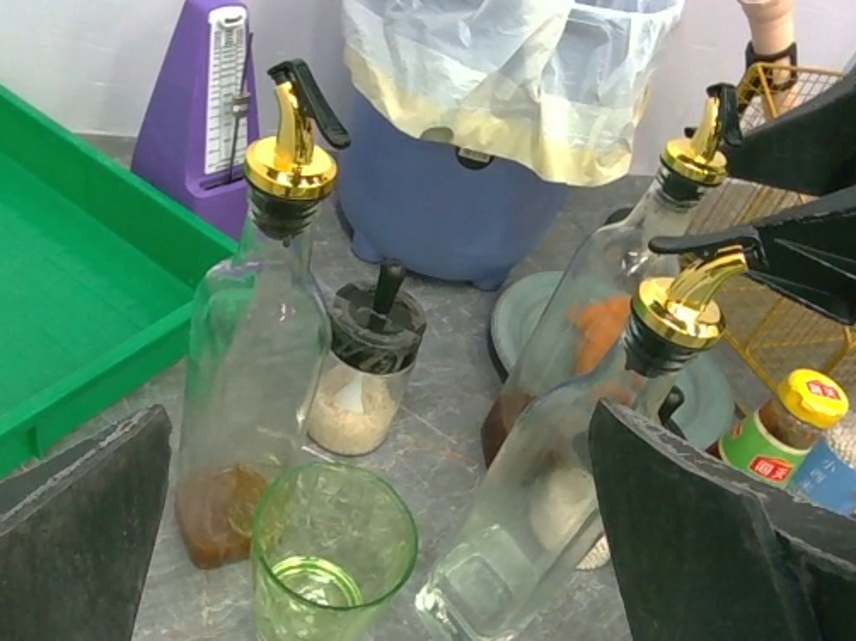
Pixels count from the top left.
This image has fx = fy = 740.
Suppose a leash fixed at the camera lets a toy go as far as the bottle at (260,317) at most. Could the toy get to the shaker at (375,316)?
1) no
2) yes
1
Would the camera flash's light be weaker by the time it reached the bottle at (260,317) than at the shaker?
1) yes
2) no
2
